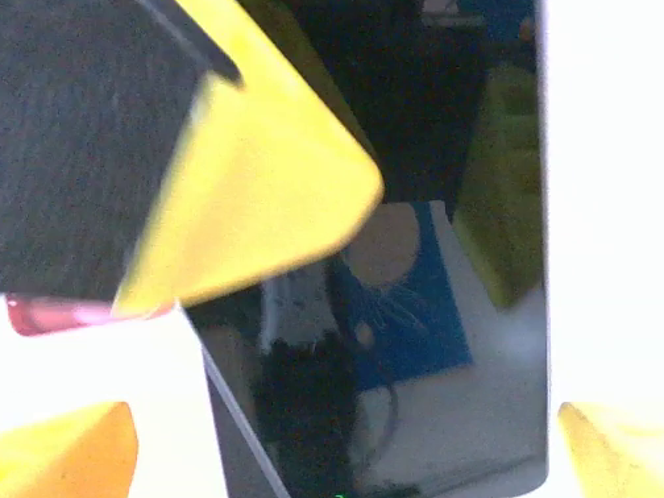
Q: What depth does the camera see the surface at (635, 71) at?
A: 0.09 meters B: 0.32 meters C: 0.17 meters D: 0.59 meters
A: C
Q: What depth does the camera see the surface at (605, 29) at?
A: 0.17 meters B: 0.26 meters C: 0.07 meters D: 0.11 meters
A: A
Q: What depth does the camera see the surface at (269, 99) at?
A: 0.03 meters B: 0.06 meters
A: B
Q: What depth does the camera see the surface at (333, 202) at?
A: 0.02 meters B: 0.15 meters C: 0.04 meters D: 0.07 meters
A: D
Q: What depth does the camera see the surface at (204, 87) at?
A: 0.10 meters B: 0.05 meters
A: B
